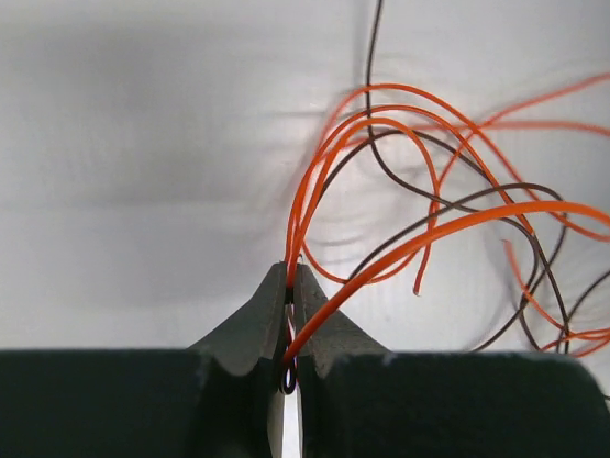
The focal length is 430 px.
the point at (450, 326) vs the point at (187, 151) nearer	point at (187, 151)
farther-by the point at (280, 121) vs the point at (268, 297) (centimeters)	6
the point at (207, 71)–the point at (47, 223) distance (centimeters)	8
